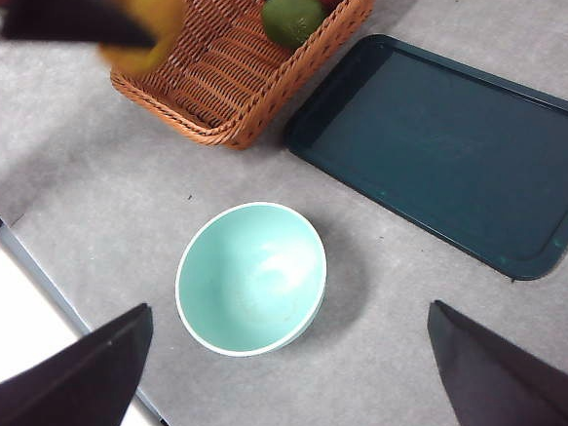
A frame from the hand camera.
Find the basket. Give the pixel, then the depth in centimeters.
(233, 66), 50.4 cm
Are the camera and point (246, 178) separated by more than 20 cm? Return a boolean.
true
Work out how far point (156, 357) is from the camera's viewpoint. Give it in centimeters.
Somewhere near 38.4 cm.
the depth at the dark flat rectangle located at (448, 144) (centimeters)?
39.2 cm or so.
